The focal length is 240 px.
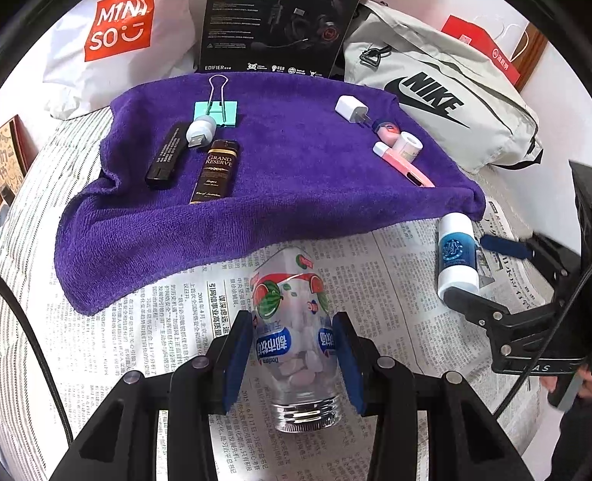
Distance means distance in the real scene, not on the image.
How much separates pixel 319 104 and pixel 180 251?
0.250 meters

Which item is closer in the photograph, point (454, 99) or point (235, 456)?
point (235, 456)

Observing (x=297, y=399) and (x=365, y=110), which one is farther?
(x=365, y=110)

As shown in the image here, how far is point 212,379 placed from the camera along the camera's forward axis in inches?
2.60

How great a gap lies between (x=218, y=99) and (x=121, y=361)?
26.2cm

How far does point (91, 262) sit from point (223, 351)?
8.5 cm

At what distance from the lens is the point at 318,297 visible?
0.098m

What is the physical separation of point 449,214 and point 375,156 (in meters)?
0.097

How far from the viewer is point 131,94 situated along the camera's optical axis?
6.40 inches

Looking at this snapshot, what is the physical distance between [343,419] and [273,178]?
170 mm

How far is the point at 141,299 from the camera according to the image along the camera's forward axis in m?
0.111

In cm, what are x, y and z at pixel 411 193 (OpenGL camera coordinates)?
(8.6, 3.6, -15.7)

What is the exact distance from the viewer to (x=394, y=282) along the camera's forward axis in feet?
0.516

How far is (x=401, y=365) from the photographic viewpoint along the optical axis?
69 millimetres

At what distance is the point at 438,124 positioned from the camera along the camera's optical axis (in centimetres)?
28.8

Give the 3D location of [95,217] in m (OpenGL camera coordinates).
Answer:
(-0.105, 0.014, -0.090)

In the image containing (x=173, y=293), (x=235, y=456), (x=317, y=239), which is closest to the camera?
(x=235, y=456)

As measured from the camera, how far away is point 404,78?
27.1 cm

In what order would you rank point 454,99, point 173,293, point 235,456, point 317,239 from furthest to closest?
point 454,99 > point 317,239 > point 173,293 > point 235,456

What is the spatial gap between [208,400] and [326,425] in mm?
53

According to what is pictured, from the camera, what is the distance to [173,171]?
0.150 metres

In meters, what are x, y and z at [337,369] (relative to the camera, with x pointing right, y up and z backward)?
(0.019, -0.056, -0.091)

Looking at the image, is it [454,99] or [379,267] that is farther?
[454,99]
